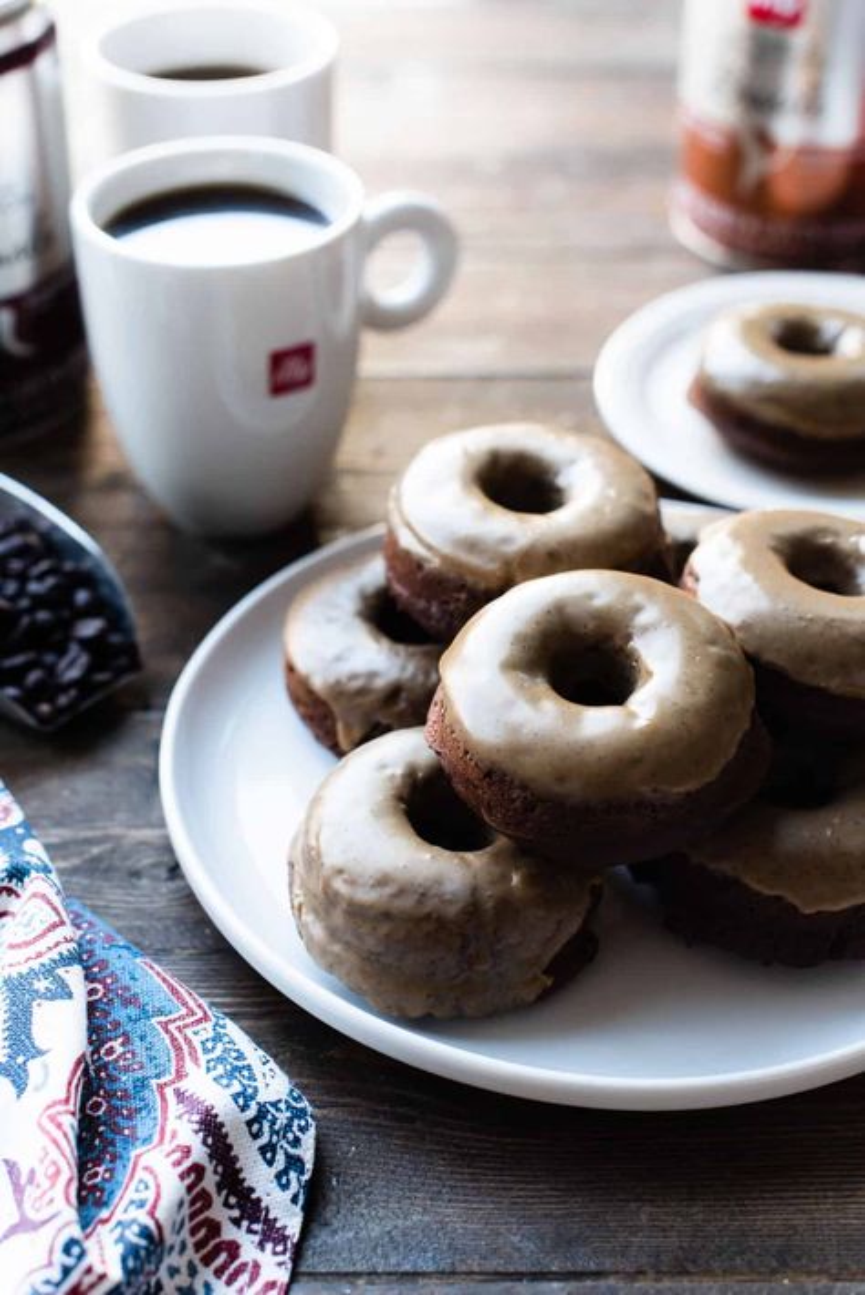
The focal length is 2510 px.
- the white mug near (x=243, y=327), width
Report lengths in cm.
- About 7.9 cm.
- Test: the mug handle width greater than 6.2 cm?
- no
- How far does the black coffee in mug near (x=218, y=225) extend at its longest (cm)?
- That's around 6.2 cm.
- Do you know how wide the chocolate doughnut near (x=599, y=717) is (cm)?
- Looks like 7.4 cm.
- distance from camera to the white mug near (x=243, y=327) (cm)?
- The white mug near (x=243, y=327) sits about 66.7 cm away.
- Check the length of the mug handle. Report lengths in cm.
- Roughly 3.9 cm at its longest.
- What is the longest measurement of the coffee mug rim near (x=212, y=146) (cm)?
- Around 8.0 cm, longest side.
